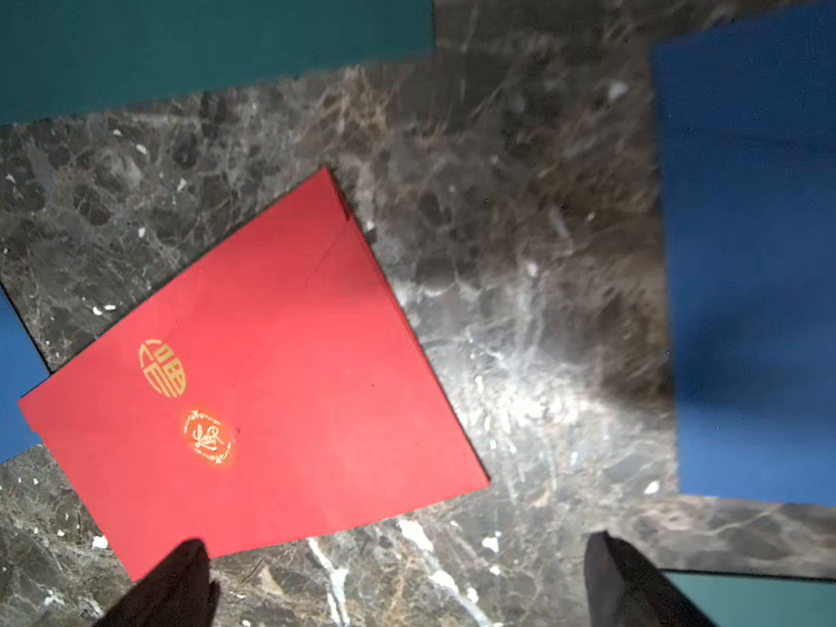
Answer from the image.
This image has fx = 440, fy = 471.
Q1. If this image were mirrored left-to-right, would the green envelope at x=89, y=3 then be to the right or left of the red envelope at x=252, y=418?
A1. Right

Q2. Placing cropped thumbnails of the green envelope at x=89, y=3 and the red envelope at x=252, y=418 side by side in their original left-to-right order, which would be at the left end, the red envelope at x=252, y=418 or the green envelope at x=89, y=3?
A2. The green envelope

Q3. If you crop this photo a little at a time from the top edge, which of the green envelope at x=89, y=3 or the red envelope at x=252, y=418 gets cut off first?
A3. The green envelope

